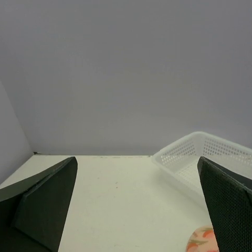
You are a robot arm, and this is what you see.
- Distance of the bag seen at (x=199, y=244) from the gripper fingertips?
- ~44.7 cm
